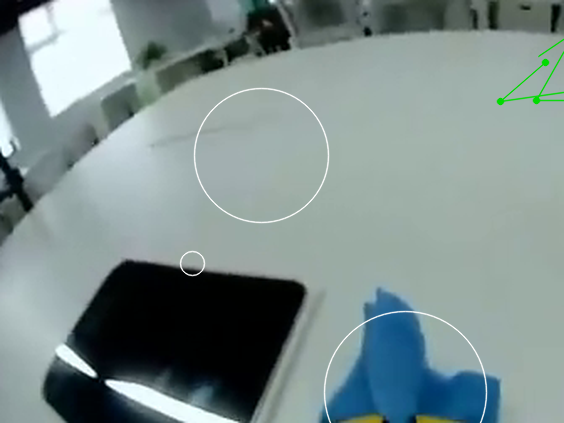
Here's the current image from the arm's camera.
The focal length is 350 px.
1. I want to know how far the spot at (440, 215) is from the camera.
The depth is 236 mm.
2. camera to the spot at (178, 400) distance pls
Maybe 186 mm.
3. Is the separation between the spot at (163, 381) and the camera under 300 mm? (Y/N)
Y
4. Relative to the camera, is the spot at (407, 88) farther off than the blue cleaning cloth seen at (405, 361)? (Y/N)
Y
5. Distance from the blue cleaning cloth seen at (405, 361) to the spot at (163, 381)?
I get 161 mm.
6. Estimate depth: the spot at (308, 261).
Maybe 247 mm.
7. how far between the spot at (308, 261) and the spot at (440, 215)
roughly 101 mm
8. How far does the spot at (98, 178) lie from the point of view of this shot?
It's about 668 mm away.
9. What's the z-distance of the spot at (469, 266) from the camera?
Somewhere near 191 mm.
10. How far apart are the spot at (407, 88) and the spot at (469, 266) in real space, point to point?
Somewhere around 361 mm.
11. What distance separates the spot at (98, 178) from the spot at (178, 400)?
Just about 607 mm.
